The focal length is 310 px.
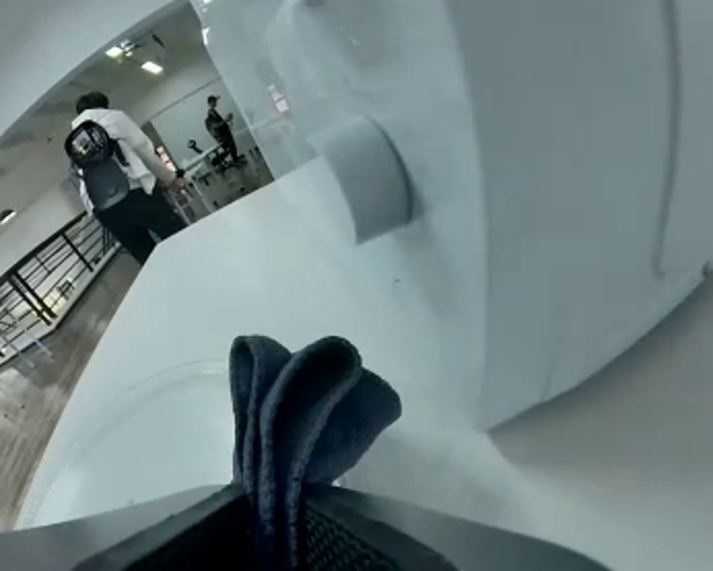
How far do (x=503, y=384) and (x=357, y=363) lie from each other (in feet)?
0.163

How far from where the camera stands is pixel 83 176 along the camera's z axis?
1.267m

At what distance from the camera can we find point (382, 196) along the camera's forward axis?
0.286ft

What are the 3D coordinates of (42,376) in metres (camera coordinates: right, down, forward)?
(-2.969, 0.805, 1.932)

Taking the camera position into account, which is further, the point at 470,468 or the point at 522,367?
the point at 470,468

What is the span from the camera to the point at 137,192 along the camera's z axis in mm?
1492

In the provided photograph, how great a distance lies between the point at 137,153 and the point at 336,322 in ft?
6.066

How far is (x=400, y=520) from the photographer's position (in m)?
0.069

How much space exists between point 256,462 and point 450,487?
90 mm

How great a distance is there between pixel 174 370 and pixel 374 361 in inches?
6.40

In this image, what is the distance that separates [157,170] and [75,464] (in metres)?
1.867

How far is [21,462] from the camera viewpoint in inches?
42.57

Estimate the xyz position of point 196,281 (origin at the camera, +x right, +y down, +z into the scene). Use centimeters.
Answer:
(-21.1, -1.0, 38.1)

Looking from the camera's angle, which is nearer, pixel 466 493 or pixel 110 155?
pixel 466 493

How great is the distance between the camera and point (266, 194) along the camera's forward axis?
599 mm

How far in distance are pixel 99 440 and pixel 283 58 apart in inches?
11.71

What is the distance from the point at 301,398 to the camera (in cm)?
9.0

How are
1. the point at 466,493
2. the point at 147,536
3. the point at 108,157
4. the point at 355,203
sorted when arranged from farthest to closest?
the point at 108,157 → the point at 466,493 → the point at 355,203 → the point at 147,536

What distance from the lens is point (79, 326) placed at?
2615mm

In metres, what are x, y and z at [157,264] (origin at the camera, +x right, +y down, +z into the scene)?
(-0.370, -0.049, 0.511)

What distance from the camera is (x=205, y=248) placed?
0.481 m

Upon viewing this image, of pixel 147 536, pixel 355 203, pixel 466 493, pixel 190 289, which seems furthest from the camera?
pixel 190 289

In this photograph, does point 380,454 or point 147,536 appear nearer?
point 147,536
